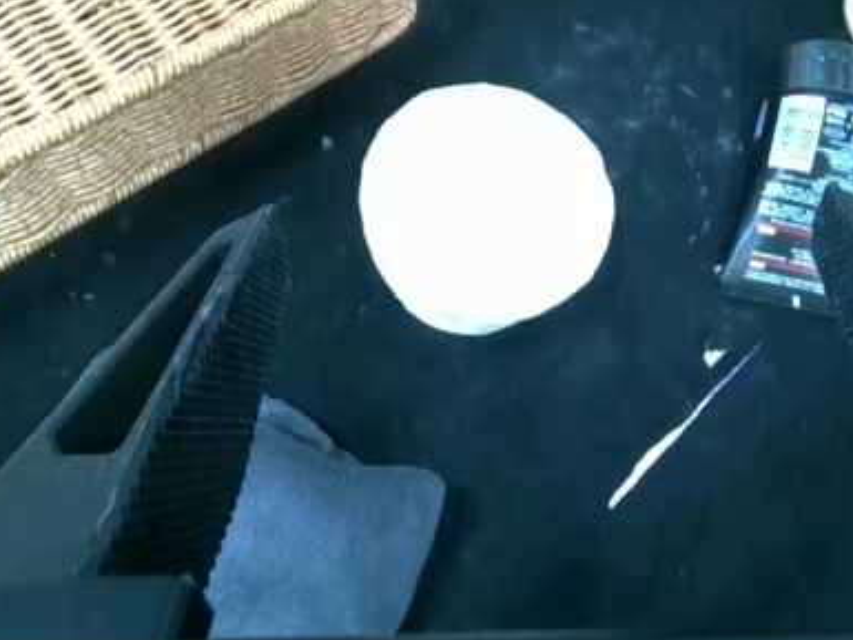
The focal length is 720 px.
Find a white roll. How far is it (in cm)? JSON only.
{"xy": [488, 191], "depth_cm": 29.0}
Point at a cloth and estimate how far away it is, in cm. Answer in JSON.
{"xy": [324, 548], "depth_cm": 22.9}
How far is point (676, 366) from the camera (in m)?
0.32
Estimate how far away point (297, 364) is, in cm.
29.0
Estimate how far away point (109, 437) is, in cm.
7.7
